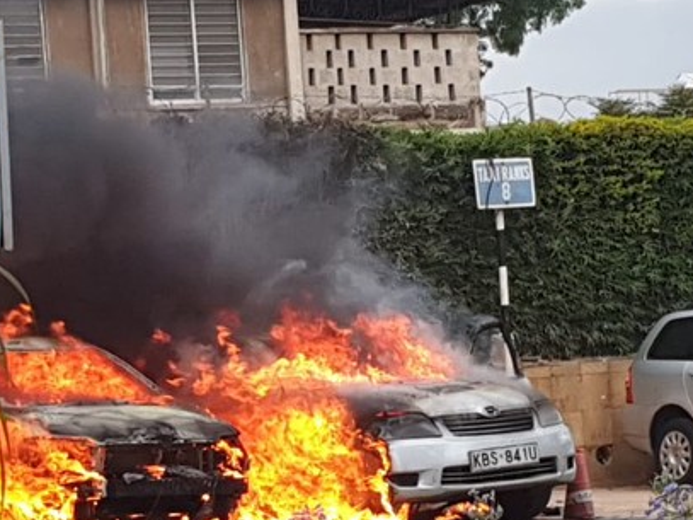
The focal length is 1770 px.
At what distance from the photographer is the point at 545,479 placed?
11.9 metres

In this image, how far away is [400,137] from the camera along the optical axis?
17540 millimetres

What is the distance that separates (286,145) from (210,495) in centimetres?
641

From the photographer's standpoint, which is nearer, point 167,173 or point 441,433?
point 441,433

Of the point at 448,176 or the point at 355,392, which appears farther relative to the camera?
the point at 448,176

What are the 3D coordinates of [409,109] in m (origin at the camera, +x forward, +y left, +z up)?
(22.71, -0.80, 1.91)

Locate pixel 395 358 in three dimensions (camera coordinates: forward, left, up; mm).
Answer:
(12996, -361, -724)

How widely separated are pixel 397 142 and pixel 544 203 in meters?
1.74

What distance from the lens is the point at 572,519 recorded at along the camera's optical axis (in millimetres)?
12520

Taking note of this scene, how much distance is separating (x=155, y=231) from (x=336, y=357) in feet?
9.88

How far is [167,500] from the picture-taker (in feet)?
34.0

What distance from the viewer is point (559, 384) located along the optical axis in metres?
17.1

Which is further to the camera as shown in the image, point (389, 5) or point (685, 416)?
point (389, 5)

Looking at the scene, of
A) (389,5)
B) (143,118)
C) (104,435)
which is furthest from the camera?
(389,5)

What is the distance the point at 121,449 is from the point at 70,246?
5.14 meters

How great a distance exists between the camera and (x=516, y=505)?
1232 cm

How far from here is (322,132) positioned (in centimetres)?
1654

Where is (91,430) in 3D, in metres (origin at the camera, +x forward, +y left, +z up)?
(10.30, 1.50, -1.00)

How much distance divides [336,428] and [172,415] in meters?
1.23

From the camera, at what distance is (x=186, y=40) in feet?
74.2

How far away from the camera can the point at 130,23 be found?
22.2 m

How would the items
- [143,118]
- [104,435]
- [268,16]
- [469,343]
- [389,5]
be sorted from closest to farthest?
[104,435], [469,343], [143,118], [268,16], [389,5]

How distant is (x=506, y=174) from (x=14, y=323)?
5109 mm
